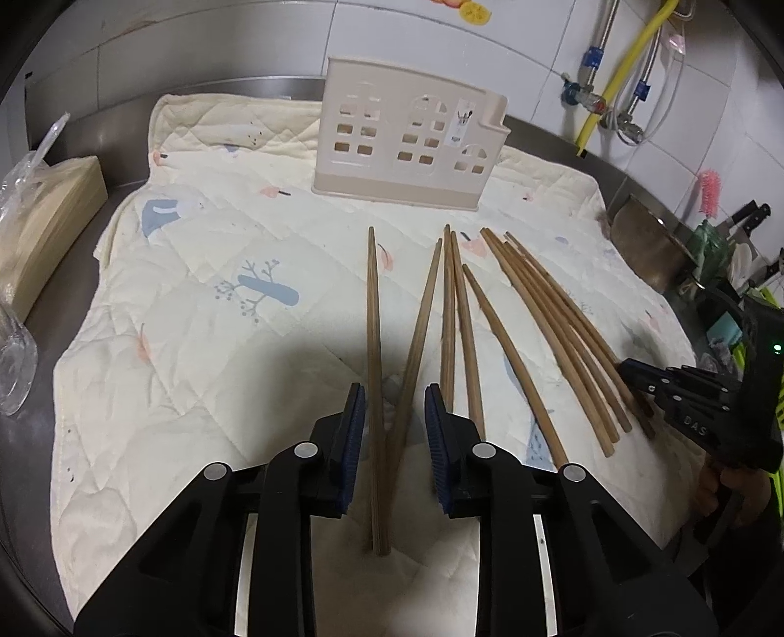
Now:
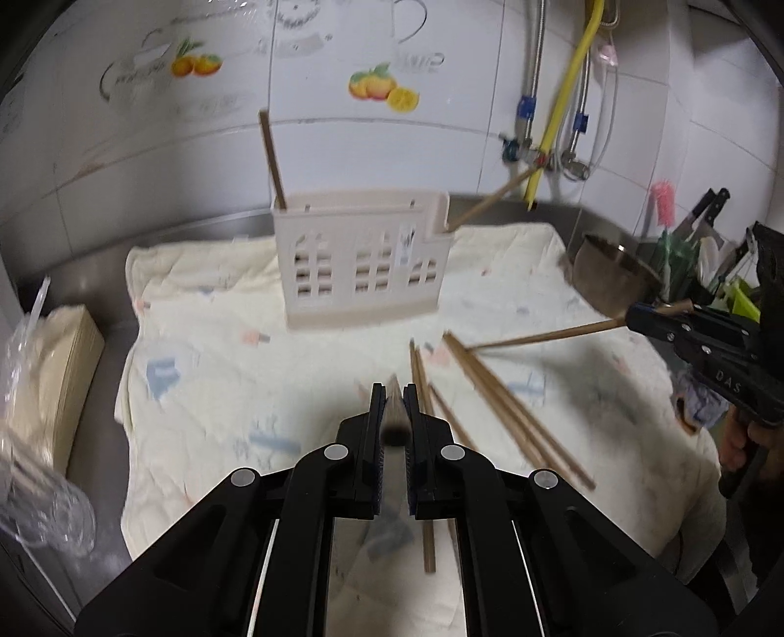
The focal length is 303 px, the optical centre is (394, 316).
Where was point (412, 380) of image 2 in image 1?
[444, 259]
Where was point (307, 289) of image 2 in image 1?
[346, 145]
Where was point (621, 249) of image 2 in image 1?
[661, 222]
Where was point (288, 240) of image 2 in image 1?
[339, 87]
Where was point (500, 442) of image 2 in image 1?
[536, 346]
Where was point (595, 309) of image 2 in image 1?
[630, 267]
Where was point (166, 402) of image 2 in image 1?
[155, 238]
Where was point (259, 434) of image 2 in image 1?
[252, 276]
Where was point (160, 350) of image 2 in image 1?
[166, 193]
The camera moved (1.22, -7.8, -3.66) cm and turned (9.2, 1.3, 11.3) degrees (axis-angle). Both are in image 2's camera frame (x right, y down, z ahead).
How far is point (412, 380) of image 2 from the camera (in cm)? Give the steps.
Same point in image 1: (444, 259)
Lens distortion: small
With the camera's turn undone = (444, 259) rotated by (-9.2, -1.3, -11.3) degrees = (429, 300)
Disparity in y = 300 - 380 = -80 px
Pixels from centre = 300 - 316 = -16 px
Depth = (focal length * move down - pixels from centre * move ahead) / disparity = (303 * (-7.8) - (-16) * (-3.66)) / (-80) = (-2363.4 - 58.56) / (-80) = -2421.96 / (-80) = 30.3 cm
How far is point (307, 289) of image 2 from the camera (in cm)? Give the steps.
Same point in image 1: (346, 145)
Lens distortion: too large to triangulate
Estimated depth ≈ 30.6 cm
